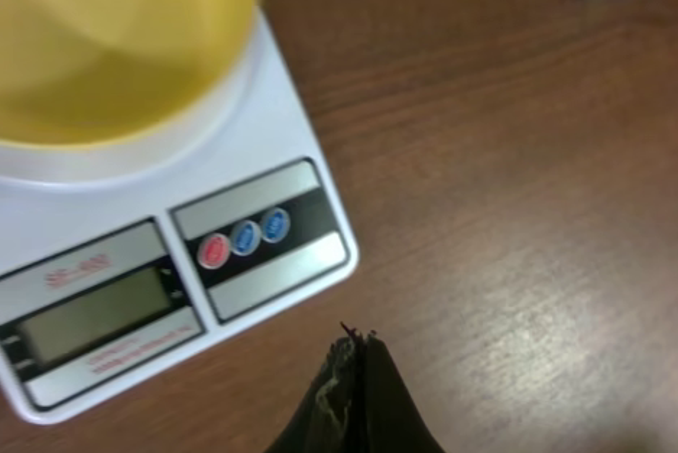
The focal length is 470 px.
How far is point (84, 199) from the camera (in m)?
0.187
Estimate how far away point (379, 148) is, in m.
0.260
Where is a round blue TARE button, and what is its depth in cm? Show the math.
Position in the image: (246, 232)
Edges: (239, 255), (250, 222)
Size in the image = sqrt((250 - 239)^2 + (255 - 222)^2) = 35 px
Physical size ≈ 1.5 cm
Distance = focal length * physical size / size in the image = 470 * 1.5 / 35 = 20.1 cm
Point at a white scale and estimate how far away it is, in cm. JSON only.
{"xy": [109, 275], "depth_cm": 19.0}
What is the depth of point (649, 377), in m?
0.310
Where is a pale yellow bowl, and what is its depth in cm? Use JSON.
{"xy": [75, 32], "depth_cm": 17.7}
